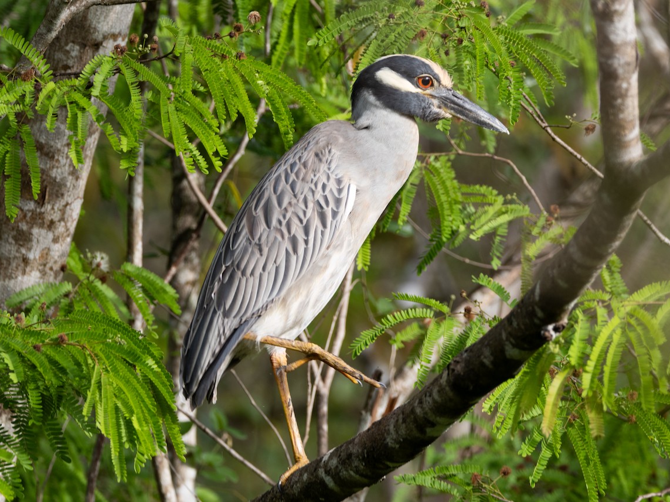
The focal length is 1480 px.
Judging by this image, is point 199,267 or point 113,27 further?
point 199,267

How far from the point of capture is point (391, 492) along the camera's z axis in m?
14.9

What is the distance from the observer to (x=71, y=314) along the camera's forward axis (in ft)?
22.3

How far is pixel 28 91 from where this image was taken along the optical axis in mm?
6120

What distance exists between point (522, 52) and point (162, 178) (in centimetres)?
1156

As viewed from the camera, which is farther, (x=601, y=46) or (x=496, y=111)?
(x=496, y=111)

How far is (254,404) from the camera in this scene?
9.01m

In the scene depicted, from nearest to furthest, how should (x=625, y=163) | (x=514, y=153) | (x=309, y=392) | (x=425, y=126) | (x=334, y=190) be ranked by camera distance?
1. (x=625, y=163)
2. (x=334, y=190)
3. (x=309, y=392)
4. (x=425, y=126)
5. (x=514, y=153)

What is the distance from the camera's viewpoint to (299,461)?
7.36 m

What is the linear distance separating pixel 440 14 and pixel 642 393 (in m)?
3.18

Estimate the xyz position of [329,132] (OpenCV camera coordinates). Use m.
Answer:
(-0.03, -0.66, 8.16)

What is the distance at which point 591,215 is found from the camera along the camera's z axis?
389 centimetres

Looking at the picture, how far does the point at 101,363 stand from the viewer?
20.4 feet

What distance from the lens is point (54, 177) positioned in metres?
7.86

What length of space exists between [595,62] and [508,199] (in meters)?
4.09

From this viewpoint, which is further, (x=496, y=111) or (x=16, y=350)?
(x=496, y=111)

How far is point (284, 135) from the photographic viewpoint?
7648 mm

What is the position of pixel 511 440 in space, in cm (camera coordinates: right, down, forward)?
(116, 125, 976)

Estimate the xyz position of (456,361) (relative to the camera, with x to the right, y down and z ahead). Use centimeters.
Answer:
(39, 35, 476)

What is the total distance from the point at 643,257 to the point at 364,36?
3.52m

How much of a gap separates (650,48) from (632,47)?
420 inches

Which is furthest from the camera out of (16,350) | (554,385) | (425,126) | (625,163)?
(425,126)

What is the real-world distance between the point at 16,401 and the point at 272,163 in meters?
6.70
